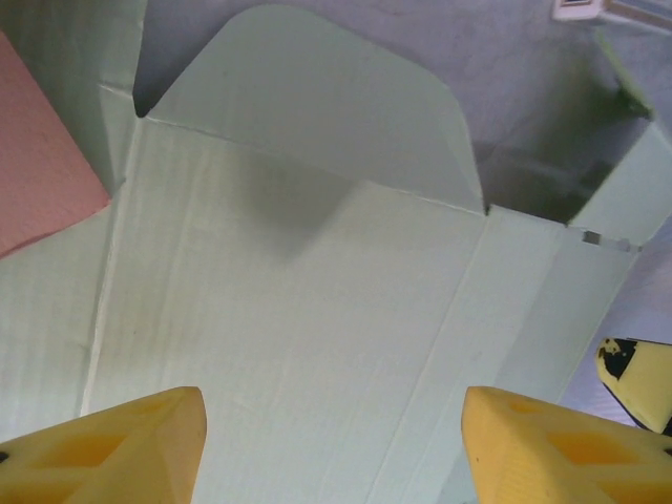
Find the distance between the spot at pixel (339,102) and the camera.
115 mm
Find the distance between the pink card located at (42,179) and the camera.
84 mm
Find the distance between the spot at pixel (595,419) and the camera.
72 mm
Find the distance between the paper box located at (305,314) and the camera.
134 mm
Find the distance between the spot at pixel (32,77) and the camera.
76 mm
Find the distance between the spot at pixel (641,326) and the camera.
353 mm
